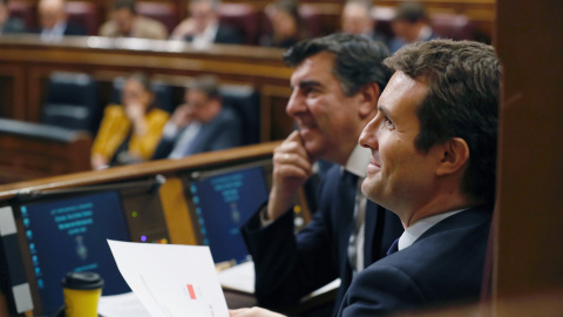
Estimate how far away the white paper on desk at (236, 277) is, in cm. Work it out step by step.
Edges: (218, 276), (255, 276)
True size ≈ 8.4 cm
Apparent size = 255 - 218 = 37 px
Focal length ≈ 780 px
Depth = focal length × true size / apparent size = 780 × 8.4 / 37 = 177.1 cm
